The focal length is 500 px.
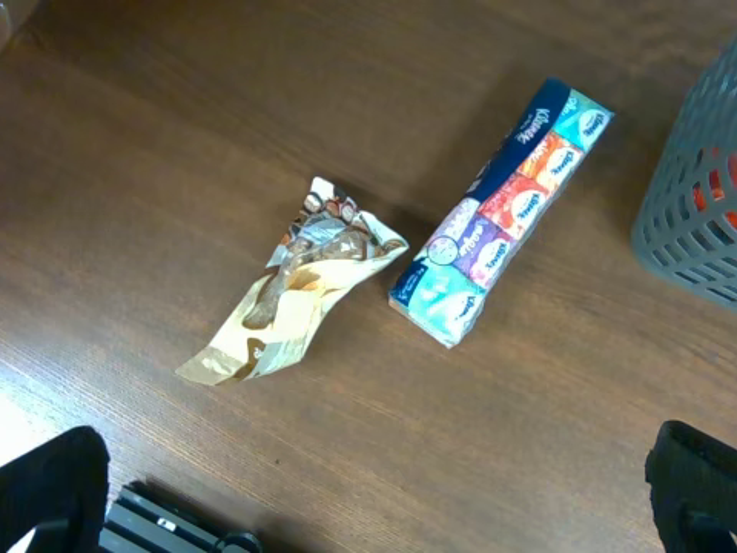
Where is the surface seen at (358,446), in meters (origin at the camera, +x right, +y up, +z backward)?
(-0.008, -0.153, -0.449)

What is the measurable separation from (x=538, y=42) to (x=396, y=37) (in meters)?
0.156

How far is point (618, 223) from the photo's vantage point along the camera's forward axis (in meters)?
0.489

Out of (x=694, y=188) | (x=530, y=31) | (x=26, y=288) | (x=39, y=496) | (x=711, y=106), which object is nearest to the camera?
(x=39, y=496)

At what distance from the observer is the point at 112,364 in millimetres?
471

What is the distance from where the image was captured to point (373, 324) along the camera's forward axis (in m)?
0.473

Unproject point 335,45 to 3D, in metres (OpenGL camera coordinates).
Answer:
(-0.035, 0.249, -0.541)

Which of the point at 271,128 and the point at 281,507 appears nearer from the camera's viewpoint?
the point at 281,507

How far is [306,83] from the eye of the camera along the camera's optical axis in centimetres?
53.1

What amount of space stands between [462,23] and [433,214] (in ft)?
0.742

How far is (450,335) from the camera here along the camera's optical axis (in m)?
0.416

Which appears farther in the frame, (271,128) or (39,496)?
(271,128)

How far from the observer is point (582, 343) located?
0.464 m

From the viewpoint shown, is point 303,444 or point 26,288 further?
point 26,288

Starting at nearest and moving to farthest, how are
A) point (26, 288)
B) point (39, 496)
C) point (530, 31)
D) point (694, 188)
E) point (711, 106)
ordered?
point (39, 496)
point (694, 188)
point (711, 106)
point (26, 288)
point (530, 31)

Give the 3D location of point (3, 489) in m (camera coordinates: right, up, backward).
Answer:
(-0.054, -0.032, -0.077)

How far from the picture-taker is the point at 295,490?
0.443 metres

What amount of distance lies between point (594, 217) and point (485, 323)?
15.9 cm

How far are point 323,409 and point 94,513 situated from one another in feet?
1.203

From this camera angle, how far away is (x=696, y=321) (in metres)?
0.465

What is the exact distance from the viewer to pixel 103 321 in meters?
0.480

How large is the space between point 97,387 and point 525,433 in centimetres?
39.3

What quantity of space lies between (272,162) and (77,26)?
0.266 meters
